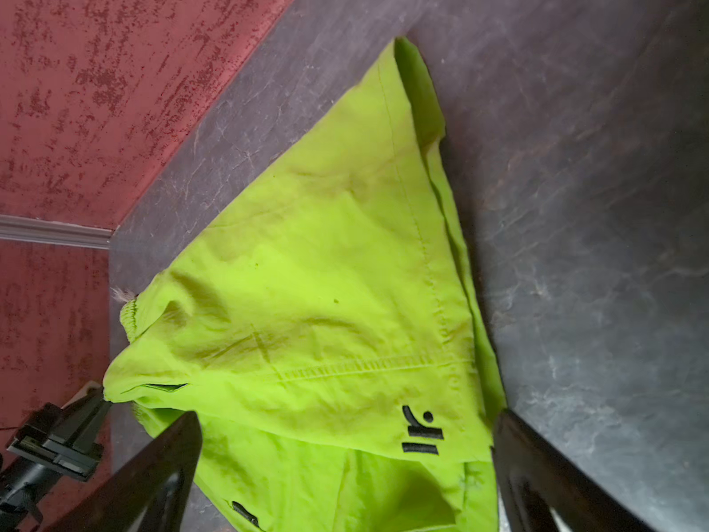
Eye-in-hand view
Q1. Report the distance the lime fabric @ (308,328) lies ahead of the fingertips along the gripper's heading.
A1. The lime fabric is 14.7 centimetres ahead.

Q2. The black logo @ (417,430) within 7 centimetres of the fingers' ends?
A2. No.

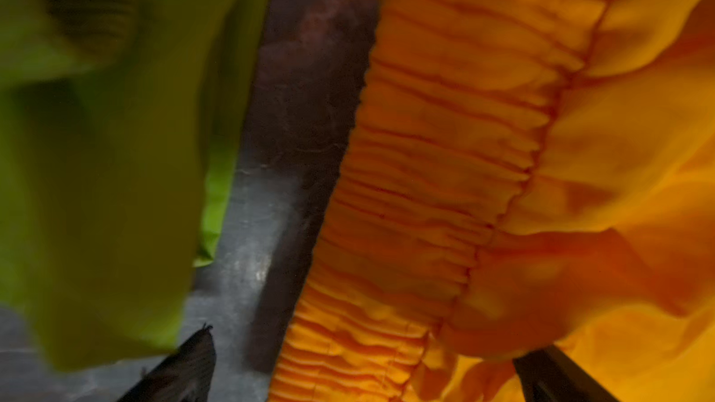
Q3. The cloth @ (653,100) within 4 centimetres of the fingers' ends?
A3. No.

